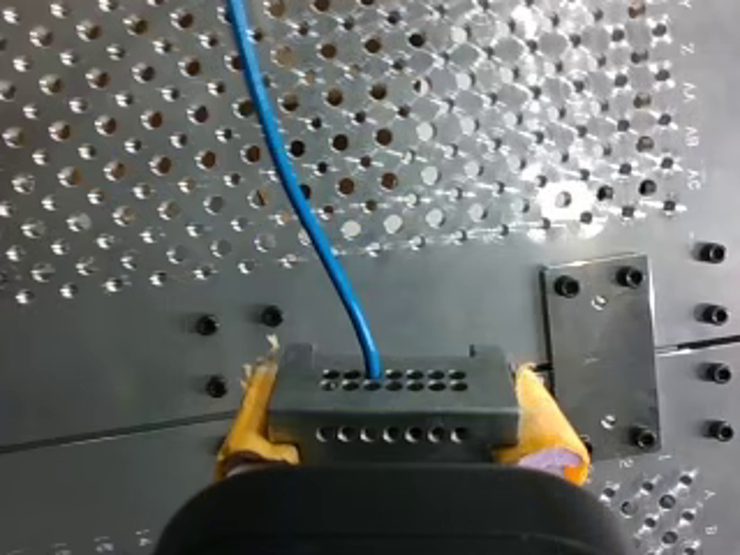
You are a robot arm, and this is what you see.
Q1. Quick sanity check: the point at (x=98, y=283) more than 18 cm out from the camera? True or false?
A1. True

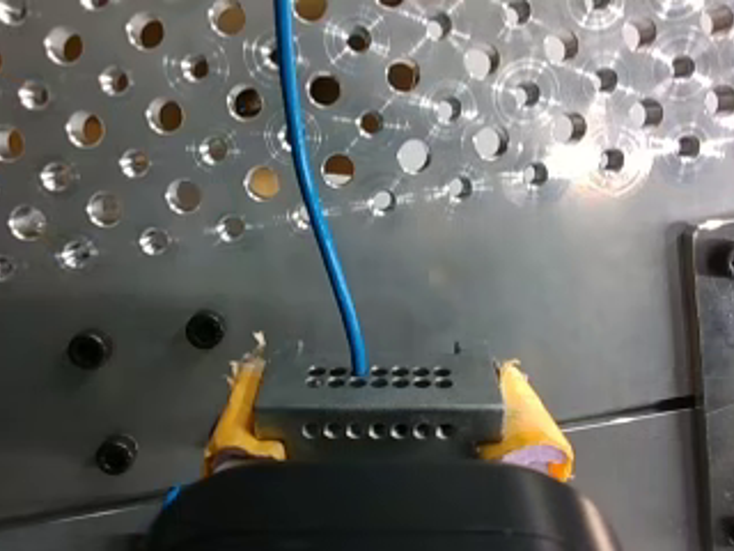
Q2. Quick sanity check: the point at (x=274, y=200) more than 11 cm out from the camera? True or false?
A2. True

